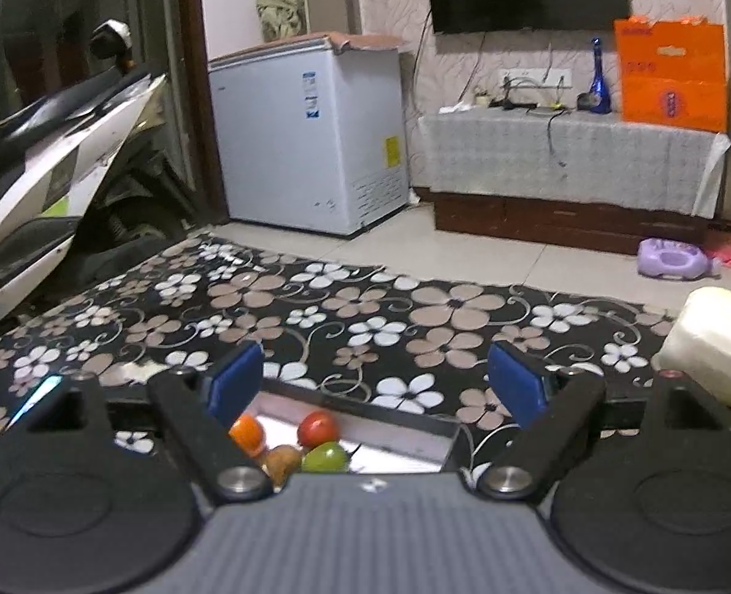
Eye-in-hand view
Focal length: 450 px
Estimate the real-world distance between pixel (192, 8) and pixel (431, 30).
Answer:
1.22 meters
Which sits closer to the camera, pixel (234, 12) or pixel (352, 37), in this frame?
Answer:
pixel (352, 37)
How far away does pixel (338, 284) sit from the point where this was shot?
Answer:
0.58 meters
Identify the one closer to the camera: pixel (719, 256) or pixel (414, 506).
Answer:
pixel (414, 506)
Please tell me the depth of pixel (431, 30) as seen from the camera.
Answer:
1.92 meters
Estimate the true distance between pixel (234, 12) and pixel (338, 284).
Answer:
2.20 meters
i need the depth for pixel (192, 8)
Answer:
1.83 meters
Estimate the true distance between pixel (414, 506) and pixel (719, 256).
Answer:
1.83 meters
